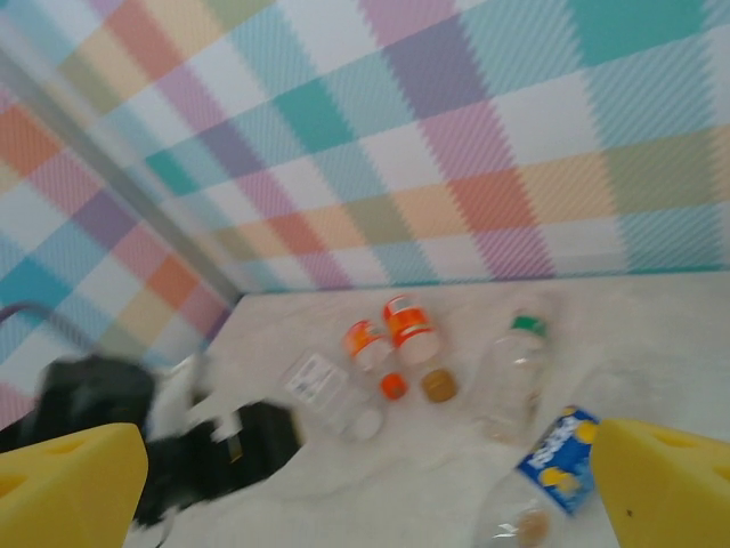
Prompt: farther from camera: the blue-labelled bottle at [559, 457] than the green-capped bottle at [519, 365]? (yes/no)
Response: no

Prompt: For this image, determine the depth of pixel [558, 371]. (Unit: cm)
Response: Depth: 49.1 centimetres.

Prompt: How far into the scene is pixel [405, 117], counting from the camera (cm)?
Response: The depth is 51.1 centimetres.

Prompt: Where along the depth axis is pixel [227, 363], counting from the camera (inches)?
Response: Somewhere near 32.7 inches.

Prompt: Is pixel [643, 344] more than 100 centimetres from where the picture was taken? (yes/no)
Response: no

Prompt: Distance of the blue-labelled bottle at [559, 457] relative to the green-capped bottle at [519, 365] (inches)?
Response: approx 4.5 inches

